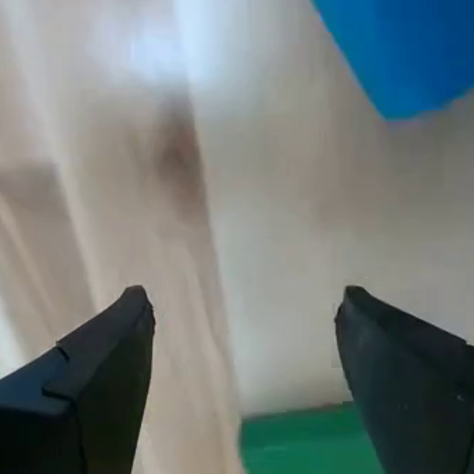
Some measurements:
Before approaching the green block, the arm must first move 25 mm to the right and 64 mm down.
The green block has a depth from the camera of 152 mm.
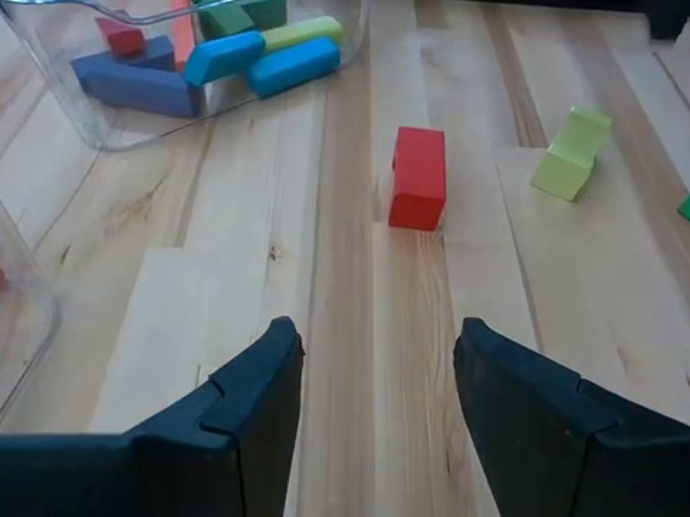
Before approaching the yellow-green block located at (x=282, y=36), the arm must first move 51 mm to the left and 99 mm up.
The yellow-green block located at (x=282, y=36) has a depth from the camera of 365 mm.
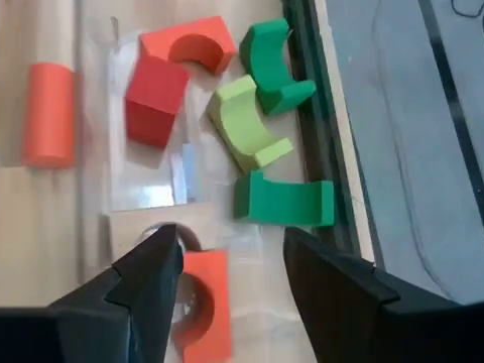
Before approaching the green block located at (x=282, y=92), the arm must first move 46 mm to the right and 35 mm up.
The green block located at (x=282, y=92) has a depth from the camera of 233 mm.
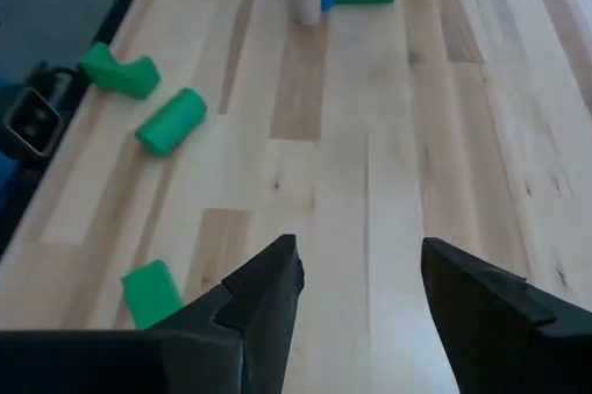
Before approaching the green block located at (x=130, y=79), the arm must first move 190 mm to the left and 27 mm up.
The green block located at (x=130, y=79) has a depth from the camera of 345 mm.
